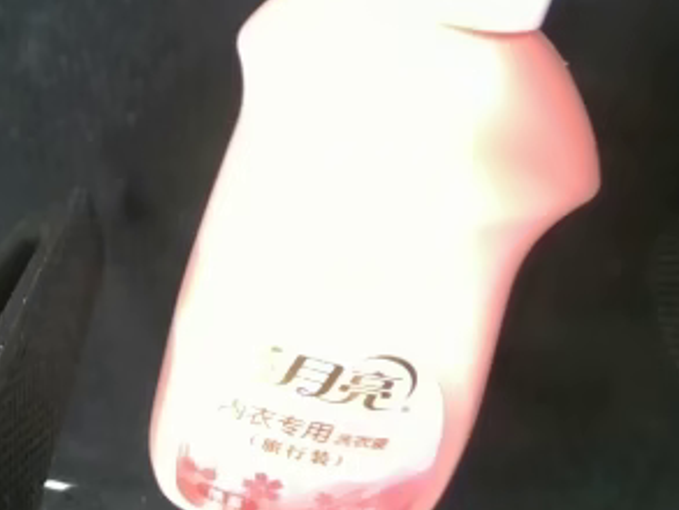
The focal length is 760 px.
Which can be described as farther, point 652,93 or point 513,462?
point 513,462

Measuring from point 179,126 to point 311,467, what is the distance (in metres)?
0.06

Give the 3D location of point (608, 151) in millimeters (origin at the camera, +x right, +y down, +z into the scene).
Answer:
(42, -16, 118)

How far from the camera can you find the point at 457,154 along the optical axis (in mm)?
88

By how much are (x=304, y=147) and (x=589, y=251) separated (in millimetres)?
59

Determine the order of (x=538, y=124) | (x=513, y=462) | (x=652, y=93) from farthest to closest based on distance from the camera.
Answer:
(x=513, y=462) > (x=652, y=93) > (x=538, y=124)

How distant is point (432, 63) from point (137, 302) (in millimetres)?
76

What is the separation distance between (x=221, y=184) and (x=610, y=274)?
6.9 centimetres

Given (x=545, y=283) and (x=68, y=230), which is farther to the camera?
(x=545, y=283)

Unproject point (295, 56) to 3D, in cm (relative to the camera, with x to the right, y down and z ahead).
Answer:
(-0.5, -2.4, 9.1)

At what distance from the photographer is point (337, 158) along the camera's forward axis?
0.298 ft

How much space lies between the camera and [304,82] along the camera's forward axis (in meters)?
0.09

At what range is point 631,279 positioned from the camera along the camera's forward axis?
0.13 meters

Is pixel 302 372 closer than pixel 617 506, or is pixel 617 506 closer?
pixel 302 372

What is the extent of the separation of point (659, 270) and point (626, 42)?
38 millimetres

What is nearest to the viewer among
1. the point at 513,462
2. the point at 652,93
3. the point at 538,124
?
the point at 538,124

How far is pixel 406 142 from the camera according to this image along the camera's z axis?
0.09 meters

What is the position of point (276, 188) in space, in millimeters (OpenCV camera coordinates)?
(-8, -8, 95)

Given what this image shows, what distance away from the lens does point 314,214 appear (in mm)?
94

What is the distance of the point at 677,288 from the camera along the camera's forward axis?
0.12 m

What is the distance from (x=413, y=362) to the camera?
0.10 metres

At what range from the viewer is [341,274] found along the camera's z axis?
3.78 inches

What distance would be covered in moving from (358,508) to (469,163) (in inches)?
2.17
